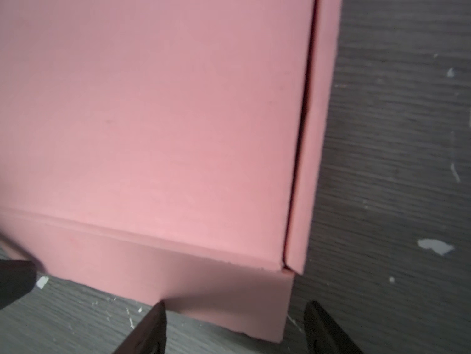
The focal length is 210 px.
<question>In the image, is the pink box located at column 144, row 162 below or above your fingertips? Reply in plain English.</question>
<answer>The pink box located at column 144, row 162 appears above the fingertips in the image.</answer>
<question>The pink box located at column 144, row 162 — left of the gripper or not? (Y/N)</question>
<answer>Y.</answer>
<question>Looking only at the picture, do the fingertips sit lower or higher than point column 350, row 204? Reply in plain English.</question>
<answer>In the picture, the fingertips appear lower than point column 350, row 204.</answer>
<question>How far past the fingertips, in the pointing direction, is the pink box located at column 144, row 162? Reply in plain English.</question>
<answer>The gripper's remaining advance to be level with the pink box located at column 144, row 162 is 1.0 cm.</answer>
